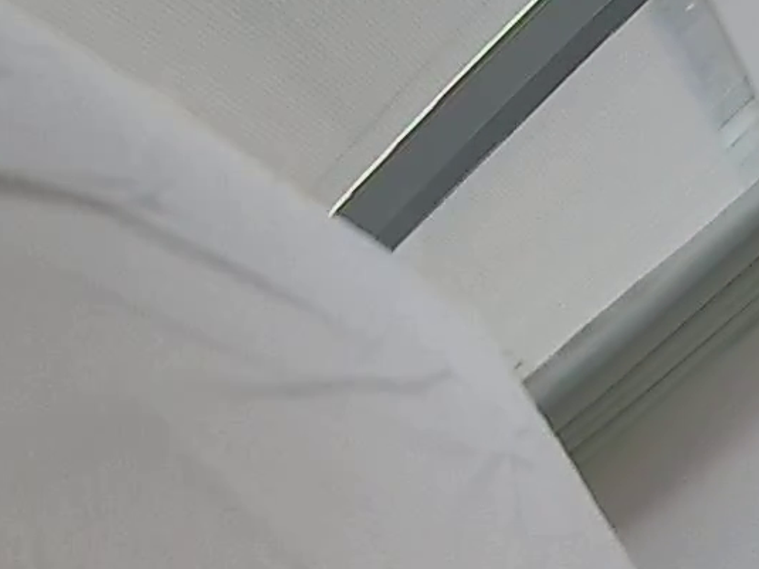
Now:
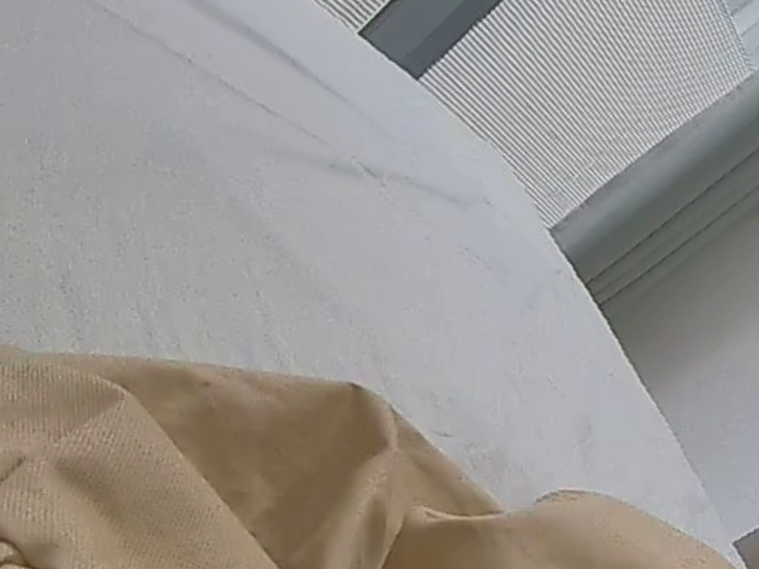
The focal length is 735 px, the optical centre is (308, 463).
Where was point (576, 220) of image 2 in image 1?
[557, 363]
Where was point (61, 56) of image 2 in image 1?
[42, 340]
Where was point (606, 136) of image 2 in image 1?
[578, 285]
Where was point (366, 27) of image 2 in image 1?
[356, 192]
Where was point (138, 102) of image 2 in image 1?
[106, 372]
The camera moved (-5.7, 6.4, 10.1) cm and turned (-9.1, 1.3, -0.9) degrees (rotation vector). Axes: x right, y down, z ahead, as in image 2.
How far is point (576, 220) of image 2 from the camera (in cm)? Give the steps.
Same point in image 1: (557, 363)
Lens distortion: too large to triangulate
Depth by eye ≈ 177.3 cm
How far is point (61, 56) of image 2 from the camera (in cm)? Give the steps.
Same point in image 1: (42, 340)
Lens distortion: too large to triangulate
Depth by eye ≈ 37.4 cm
